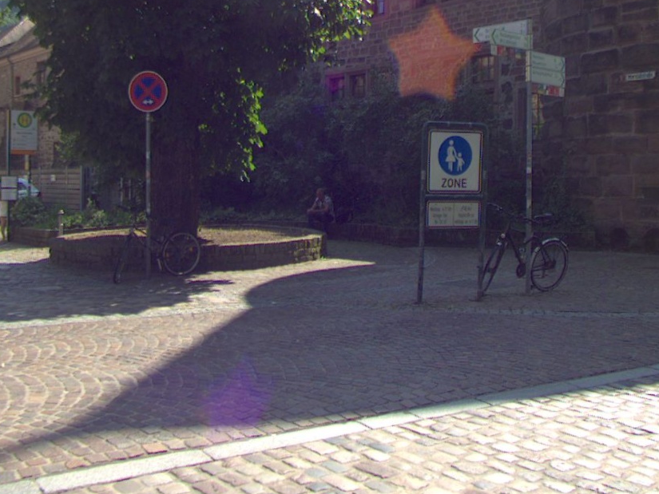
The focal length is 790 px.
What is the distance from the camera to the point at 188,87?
13260 millimetres

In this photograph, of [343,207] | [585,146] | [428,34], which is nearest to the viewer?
[585,146]

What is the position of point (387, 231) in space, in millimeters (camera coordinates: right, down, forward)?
(1277, -353, 17904)

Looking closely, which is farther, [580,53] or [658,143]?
[580,53]

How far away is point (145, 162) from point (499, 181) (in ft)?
34.9

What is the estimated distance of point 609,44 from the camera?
16.5m

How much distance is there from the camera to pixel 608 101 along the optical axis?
16536 mm

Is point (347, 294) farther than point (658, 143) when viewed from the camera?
No

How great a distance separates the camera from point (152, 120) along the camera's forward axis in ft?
45.0

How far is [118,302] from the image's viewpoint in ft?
30.7

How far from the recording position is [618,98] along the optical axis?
16383 mm

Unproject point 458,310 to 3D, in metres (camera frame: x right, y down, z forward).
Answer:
(1.45, 0.68, 9.28)

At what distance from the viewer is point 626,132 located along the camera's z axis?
17.0 metres

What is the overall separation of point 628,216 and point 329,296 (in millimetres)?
8657

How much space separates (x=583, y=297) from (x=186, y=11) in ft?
22.4

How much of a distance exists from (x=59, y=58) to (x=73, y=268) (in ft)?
11.2

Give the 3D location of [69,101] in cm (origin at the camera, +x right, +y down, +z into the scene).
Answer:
(-473, -253, 1398)

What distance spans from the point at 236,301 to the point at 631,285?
5.61 m

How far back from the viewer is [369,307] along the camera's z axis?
928 centimetres

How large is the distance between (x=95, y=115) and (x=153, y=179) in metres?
1.57

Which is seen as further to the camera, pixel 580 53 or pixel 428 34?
pixel 428 34

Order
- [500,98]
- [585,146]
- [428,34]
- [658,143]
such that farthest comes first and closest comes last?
[428,34], [500,98], [585,146], [658,143]

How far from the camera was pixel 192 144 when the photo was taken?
48.3ft
